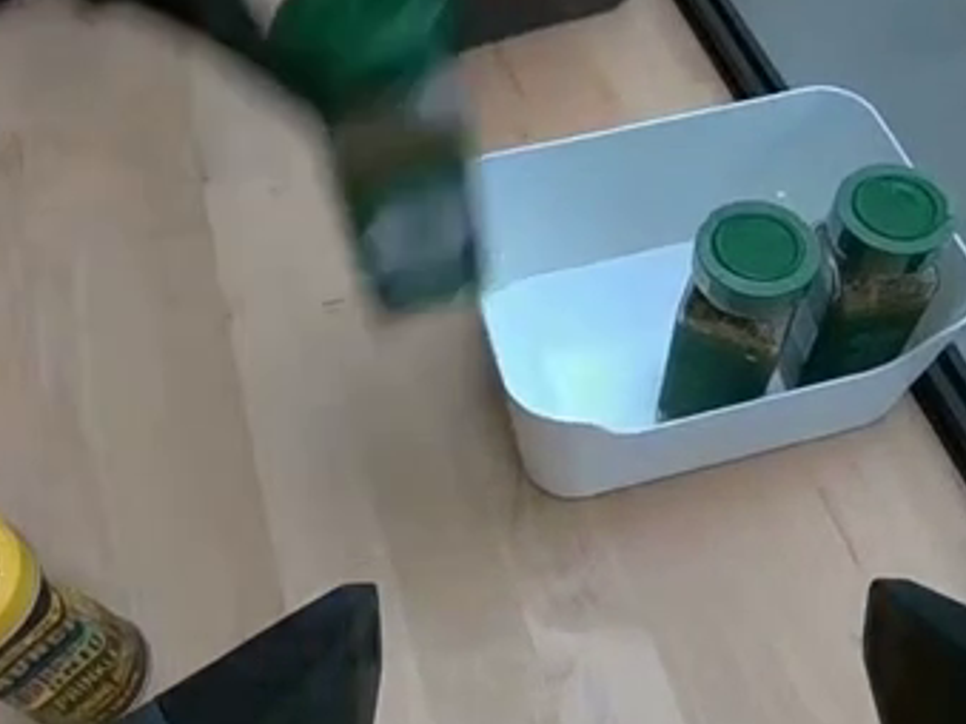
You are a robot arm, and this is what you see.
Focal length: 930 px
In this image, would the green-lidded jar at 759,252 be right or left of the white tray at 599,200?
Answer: right
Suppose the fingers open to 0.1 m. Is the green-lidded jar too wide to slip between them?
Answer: nope
